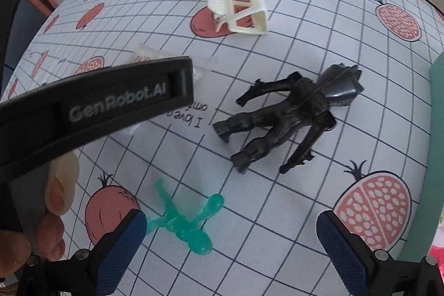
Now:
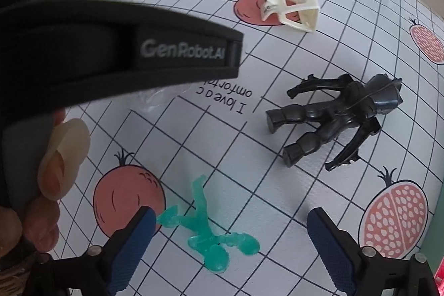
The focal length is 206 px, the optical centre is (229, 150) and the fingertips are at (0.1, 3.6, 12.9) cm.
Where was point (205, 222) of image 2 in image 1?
[176, 232]
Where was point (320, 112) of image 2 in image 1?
[267, 116]
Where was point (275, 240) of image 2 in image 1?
[240, 245]
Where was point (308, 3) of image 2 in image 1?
[253, 7]
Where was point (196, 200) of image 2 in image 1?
[167, 212]
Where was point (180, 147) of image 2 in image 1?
[148, 166]
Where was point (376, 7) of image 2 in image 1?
out of view
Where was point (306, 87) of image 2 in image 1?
[253, 93]
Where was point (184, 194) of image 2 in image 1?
[156, 208]
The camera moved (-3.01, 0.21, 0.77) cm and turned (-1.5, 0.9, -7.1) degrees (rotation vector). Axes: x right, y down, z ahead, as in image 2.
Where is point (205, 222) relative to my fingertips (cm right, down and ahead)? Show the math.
In image 1: (176, 232)
Lens distortion: too large to triangulate
Estimated depth ≈ 12.6 cm
Right of the camera ≈ -1.6 cm
Down from the camera ≈ 4.6 cm
Offset = (right, down, depth) - fingertips = (-1.6, 4.6, 12.6) - (0.1, 3.6, 12.9) = (-1.7, 1.0, -0.3) cm
Would the fingertips close on that exact spot? yes
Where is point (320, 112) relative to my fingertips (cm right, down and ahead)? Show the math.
In image 1: (267, 116)
Lens distortion: too large to triangulate
Estimated depth ≈ 11.0 cm
Right of the camera ≈ 5.2 cm
Down from the camera ≈ -2.2 cm
Offset = (right, down, depth) - fingertips = (5.2, -2.2, 11.0) - (0.1, 3.6, 12.9) = (5.1, -5.8, -1.9) cm
Would the fingertips close on that exact spot? no
